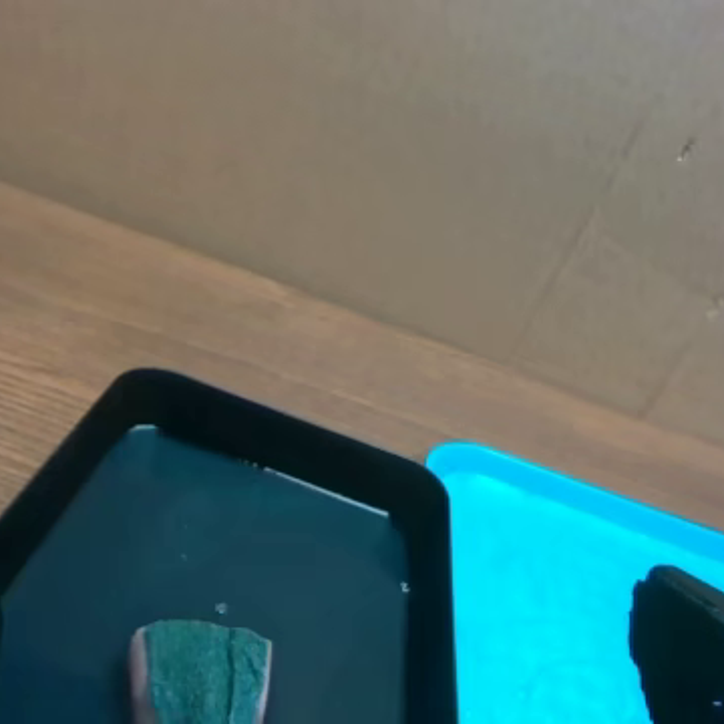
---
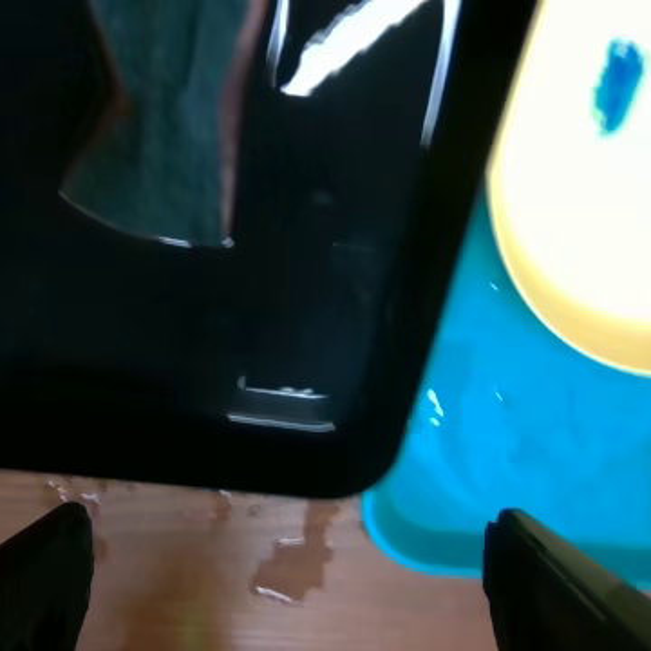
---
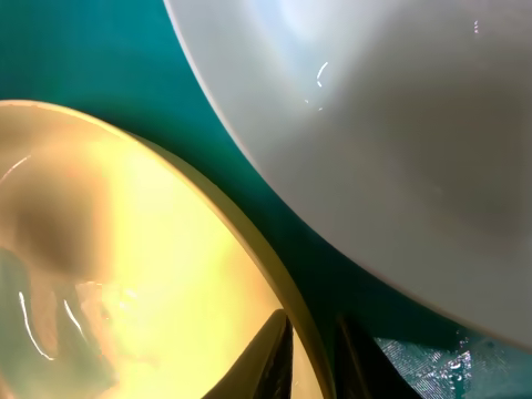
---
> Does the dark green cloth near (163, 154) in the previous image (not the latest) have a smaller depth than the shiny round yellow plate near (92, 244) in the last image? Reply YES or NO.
NO
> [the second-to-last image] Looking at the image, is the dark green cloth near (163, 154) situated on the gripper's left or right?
left
